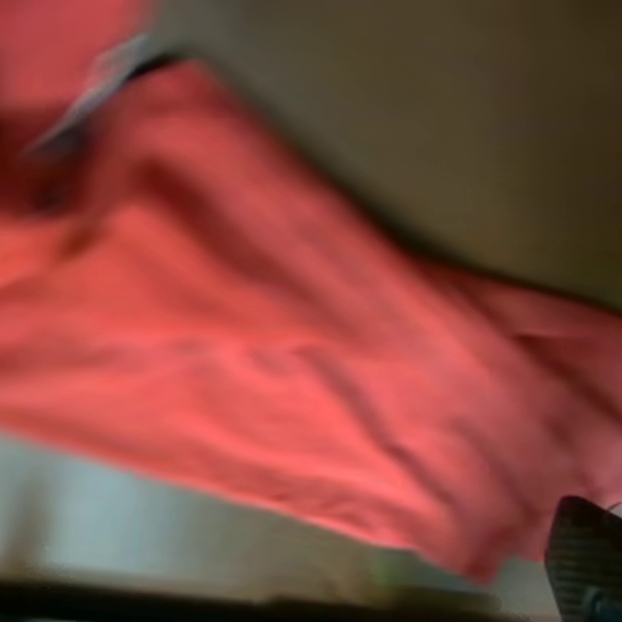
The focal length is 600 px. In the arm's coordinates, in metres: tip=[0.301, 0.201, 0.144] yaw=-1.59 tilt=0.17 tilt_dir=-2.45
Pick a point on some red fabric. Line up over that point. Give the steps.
Red fabric: pixel (189, 329)
Where the gripper would land: (204, 208)
Offset right in the image ≈ -0.008 m
Offset up in the image ≈ -0.052 m
Image right, in the arm's axes = (cos(yaw), sin(yaw)) = (cos(-1.59), sin(-1.59)) = (-0.019, -1.000)
Image up, in the arm's axes = (-sin(yaw), cos(yaw)) = (1.000, -0.019)
Move = offset right * image right + offset up * image up = -0.008 * (-0.019, -1.000) + (-0.052) * (1.000, -0.019) = (-0.052, 0.009) m
Goal = tip + move = (0.301, 0.201) + (-0.052, 0.009) = (0.249, 0.210) m
Length of the move = sqrt((-0.052)^2 + 0.009^2) = 0.053 m
Lined up already (within 0.02 m)? 0.053 >= 0.02, so no
